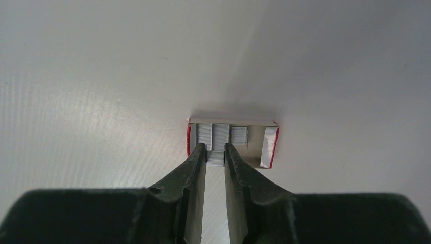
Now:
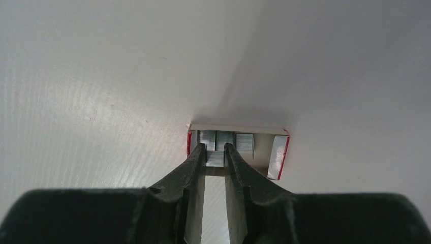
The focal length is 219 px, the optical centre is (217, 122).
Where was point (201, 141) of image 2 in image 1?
[199, 133]
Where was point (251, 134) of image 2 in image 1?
[245, 127]
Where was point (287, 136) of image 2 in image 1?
[277, 127]
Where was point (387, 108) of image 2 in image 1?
[363, 100]
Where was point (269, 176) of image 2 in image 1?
[261, 165]
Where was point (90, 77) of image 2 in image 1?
[99, 76]
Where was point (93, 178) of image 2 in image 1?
[99, 172]
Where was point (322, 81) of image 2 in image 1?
[306, 77]
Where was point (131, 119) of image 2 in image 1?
[136, 115]
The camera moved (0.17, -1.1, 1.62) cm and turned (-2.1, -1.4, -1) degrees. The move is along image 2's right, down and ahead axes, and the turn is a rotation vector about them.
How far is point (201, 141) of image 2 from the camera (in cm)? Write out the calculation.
Match in image 1: (199, 133)
Lens distortion: small
With the camera's turn undone = (199, 133) rotated by (2.1, 1.4, 1) degrees = (204, 125)
Shift in y = 125 - 141 = -16 px
Pixels from centre = 125 - 122 = 3 px
Depth = (focal length · move down - pixels from centre · move ahead) / shift = (219 · (-1.1) - 3 · 1.62) / (-16) = (-240.9 - 4.86) / (-16) = -245.76 / (-16) = 15.4 cm
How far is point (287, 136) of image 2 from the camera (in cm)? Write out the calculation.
Match in image 1: (277, 127)
Lens distortion: small
With the camera's turn undone = (277, 127) rotated by (2.1, 1.4, 1) degrees = (283, 120)
Shift in y = 120 - 136 = -16 px
Pixels from centre = 120 - 122 = -2 px
Depth = (focal length · move down - pixels from centre · move ahead) / shift = (219 · (-1.1) - (-2) · 1.62) / (-16) = (-240.9 - (-3.24)) / (-16) = -237.66 / (-16) = 14.9 cm
